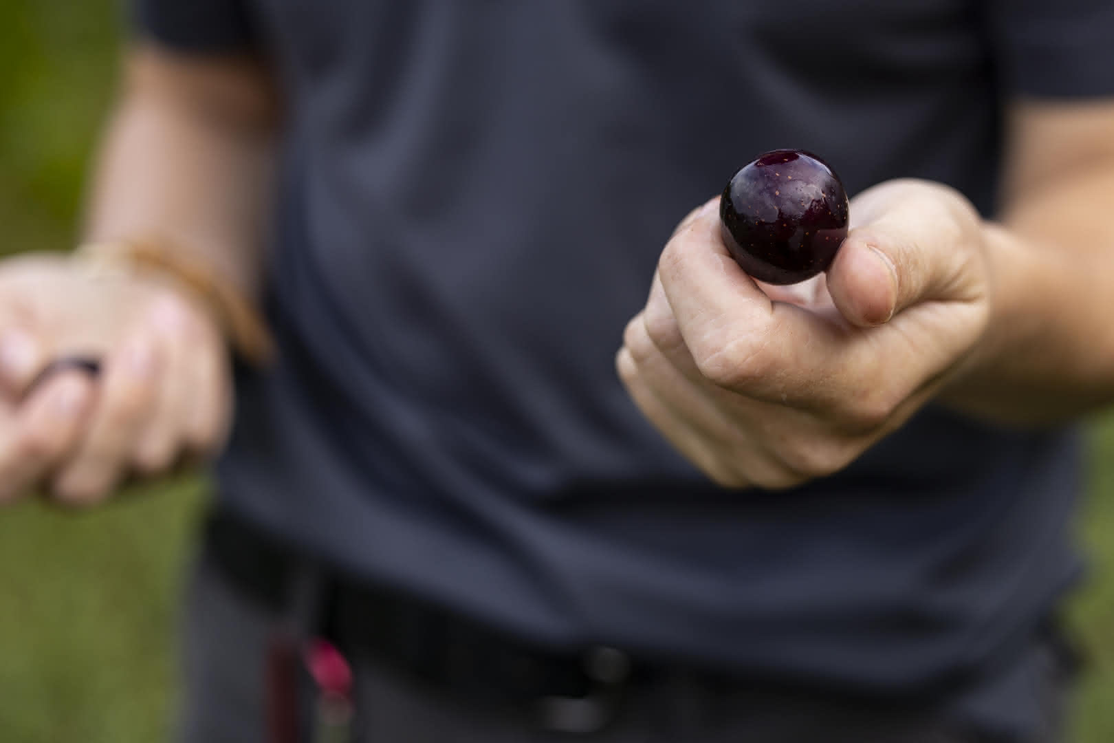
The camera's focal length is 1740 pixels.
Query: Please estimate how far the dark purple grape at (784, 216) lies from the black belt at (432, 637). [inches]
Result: 10 in
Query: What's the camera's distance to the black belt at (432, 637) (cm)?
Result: 67 cm
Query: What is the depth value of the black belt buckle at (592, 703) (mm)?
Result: 647 mm
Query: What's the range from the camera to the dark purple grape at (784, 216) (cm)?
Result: 49 cm
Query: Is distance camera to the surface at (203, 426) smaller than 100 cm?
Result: Yes
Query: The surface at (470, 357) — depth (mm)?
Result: 659 mm
